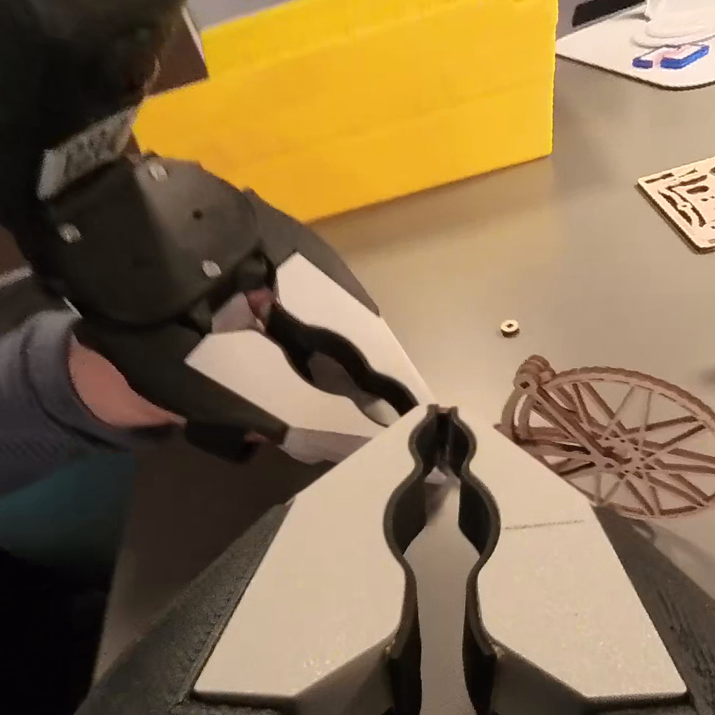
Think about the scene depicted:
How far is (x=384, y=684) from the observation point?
0.064 metres

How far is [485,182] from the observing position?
39.5cm

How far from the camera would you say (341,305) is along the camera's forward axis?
21.4 cm

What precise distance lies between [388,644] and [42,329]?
0.237 meters

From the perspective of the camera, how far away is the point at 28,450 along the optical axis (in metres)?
0.271

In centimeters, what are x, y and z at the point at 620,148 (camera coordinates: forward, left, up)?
(36.8, -19.1, 14.4)

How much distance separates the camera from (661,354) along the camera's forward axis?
0.693 ft

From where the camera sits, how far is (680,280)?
0.243 meters

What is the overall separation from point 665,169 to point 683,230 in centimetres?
8.0

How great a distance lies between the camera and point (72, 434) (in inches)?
10.45

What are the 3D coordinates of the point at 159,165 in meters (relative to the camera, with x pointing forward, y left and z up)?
(0.218, 0.066, 0.065)

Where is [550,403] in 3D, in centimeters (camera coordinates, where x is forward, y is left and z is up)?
(16.0, -6.5, -1.5)

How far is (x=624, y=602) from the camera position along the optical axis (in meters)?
0.065

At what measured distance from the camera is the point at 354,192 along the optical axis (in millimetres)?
419

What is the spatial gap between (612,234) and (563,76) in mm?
284
